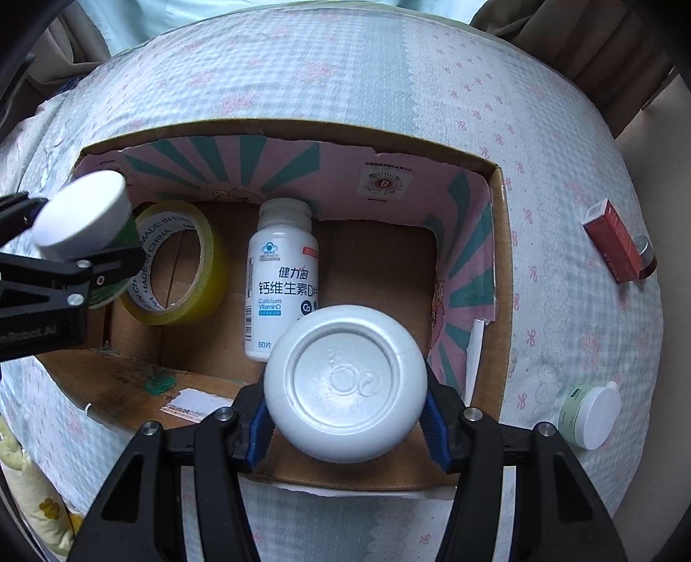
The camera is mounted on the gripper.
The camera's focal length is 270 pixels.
From the white bottle at pixel (346, 383), how far is the cardboard box at pixel (501, 260) in cm?
Answer:
8.4
Farther one, the surface at (505, 249) or the surface at (384, 304)?
Answer:
surface at (384, 304)
Depth estimate for the cardboard box at pixel (501, 260), please. Measure in cm.
Answer:
10.3
How far back from the lens is the surface at (352, 315) in cm?
Answer:
9.2
Looking at this photo, what's the depth of the white bottle at pixel (346, 383) in cm?
Answer:
8.3
Which sits in front relative to the camera, the surface at (532, 263) or the surface at (331, 172)?
Answer:
surface at (331, 172)
